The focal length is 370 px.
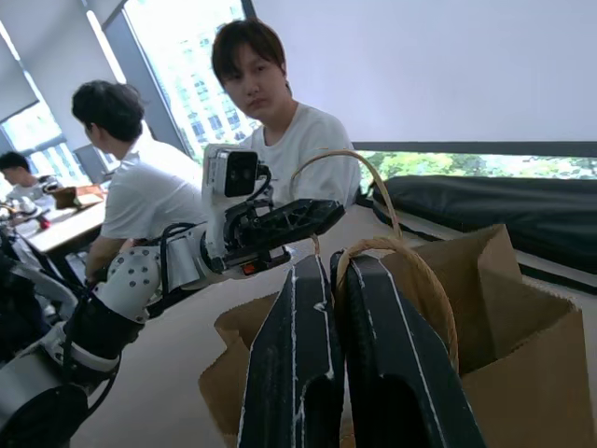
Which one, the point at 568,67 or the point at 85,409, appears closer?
the point at 85,409

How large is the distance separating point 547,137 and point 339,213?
608 millimetres

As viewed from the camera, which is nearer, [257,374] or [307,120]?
[257,374]

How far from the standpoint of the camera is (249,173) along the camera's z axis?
1.121 ft

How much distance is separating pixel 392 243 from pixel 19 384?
1.180 feet

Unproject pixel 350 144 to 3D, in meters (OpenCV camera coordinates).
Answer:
(0.141, -0.195, 0.899)

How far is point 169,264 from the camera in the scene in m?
0.363

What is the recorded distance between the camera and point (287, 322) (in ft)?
0.220

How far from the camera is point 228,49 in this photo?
0.820 meters

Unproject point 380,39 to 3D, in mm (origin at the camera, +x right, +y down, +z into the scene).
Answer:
(215, -451, 891)

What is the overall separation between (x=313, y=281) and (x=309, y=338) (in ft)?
0.053

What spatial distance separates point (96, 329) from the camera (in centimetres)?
33.9

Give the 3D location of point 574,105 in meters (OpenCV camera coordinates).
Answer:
(0.489, -0.205, 0.627)

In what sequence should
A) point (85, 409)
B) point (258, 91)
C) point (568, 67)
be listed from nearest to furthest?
point (85, 409) < point (568, 67) < point (258, 91)

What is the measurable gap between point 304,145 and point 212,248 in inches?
24.57

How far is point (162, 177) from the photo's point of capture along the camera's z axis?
109.4cm

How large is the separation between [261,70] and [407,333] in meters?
0.866

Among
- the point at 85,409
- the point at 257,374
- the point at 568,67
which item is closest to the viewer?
the point at 257,374

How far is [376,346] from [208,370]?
0.192 m

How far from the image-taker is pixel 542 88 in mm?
653

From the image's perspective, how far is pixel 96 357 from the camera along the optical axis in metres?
0.341

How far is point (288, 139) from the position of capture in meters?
0.925
